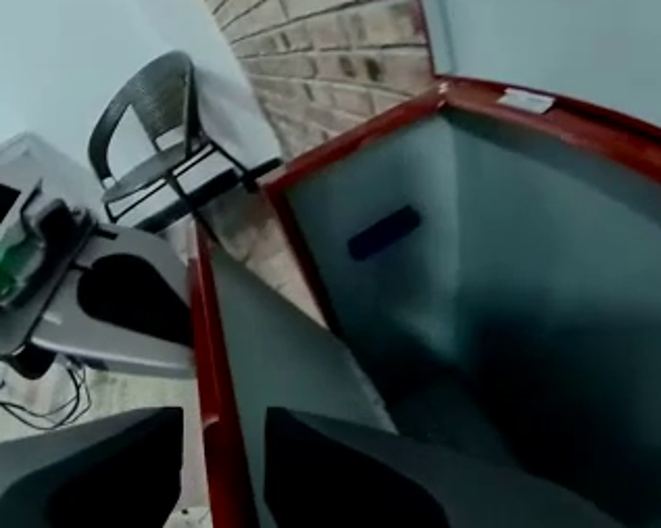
Is the spot at pixel x=338, y=142 nearer to the camera than the spot at pixel x=432, y=168, or the other way round?
The spot at pixel x=338, y=142.
I need to know which is nearer the camera, the spot at pixel x=278, y=147 or the spot at pixel x=15, y=209.
The spot at pixel x=15, y=209.
Estimate the distance from the camera to the spot at pixel x=209, y=168. [cm]
134.7 cm.
